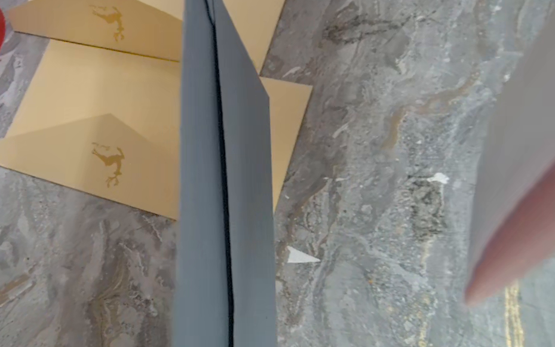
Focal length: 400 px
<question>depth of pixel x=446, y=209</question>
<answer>Around 0.252m.</answer>
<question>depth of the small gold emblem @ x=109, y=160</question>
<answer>Around 0.275m.</answer>
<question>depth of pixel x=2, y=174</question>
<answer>Around 0.277m.</answer>
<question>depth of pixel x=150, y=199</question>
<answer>Around 0.263m.</answer>
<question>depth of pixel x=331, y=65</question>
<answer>Around 0.296m.</answer>
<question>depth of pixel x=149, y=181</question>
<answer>Around 0.268m.</answer>
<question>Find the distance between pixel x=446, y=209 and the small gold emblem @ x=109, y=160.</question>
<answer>My estimate is 0.218m.</answer>
